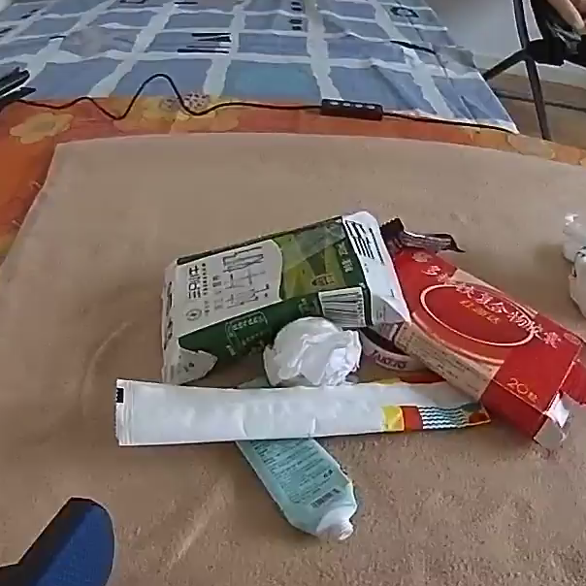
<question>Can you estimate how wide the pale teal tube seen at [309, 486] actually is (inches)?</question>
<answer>1.4 inches.</answer>
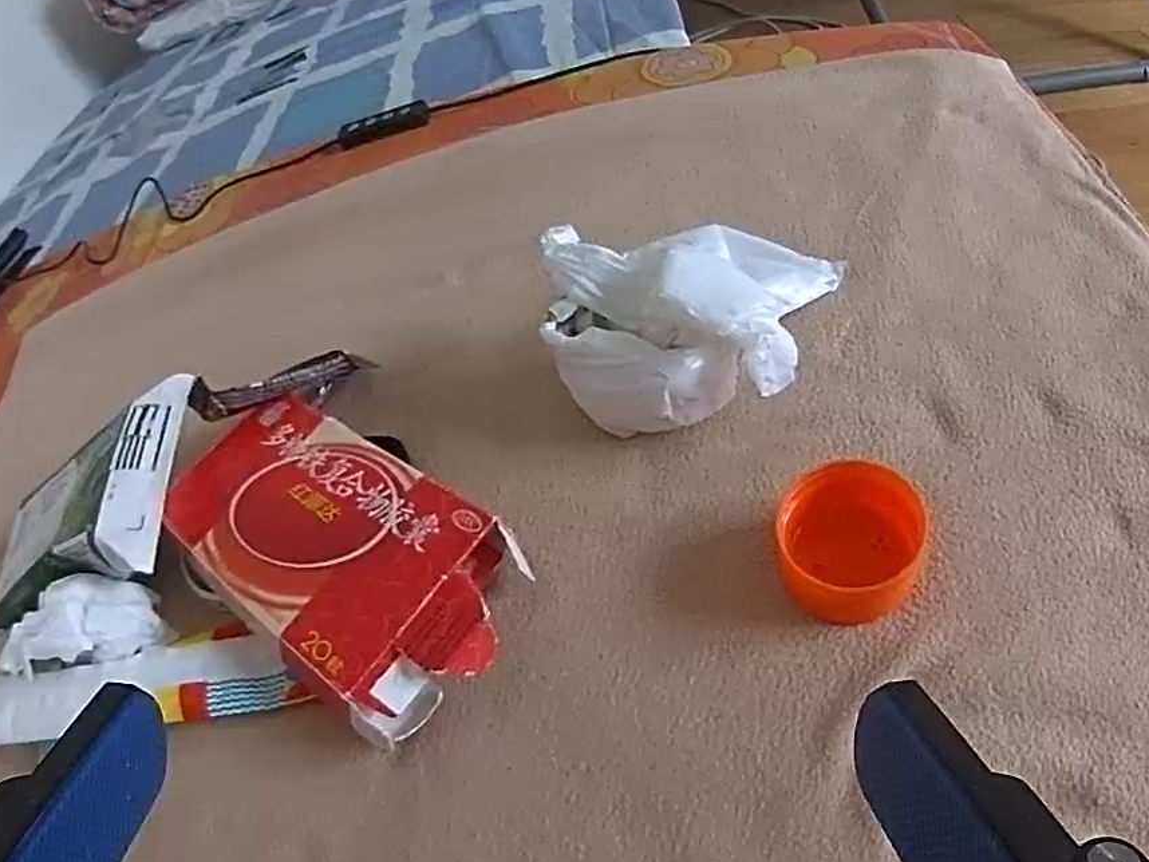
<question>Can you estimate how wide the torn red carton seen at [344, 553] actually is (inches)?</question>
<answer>3.0 inches.</answer>
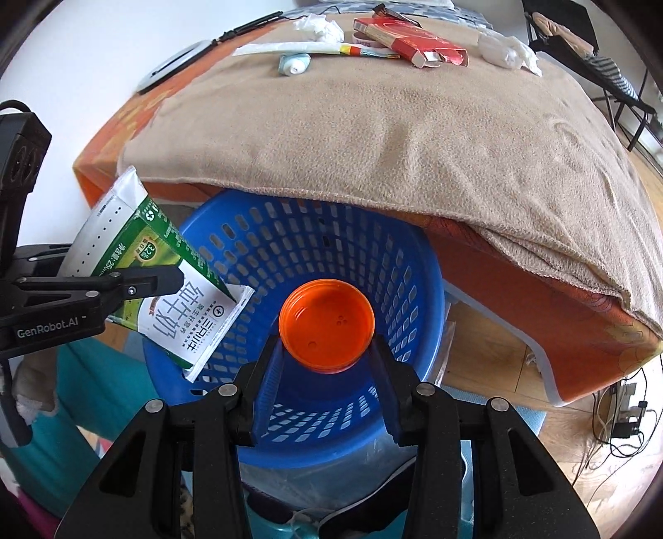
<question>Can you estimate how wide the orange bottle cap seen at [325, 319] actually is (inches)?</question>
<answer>1.9 inches.</answer>
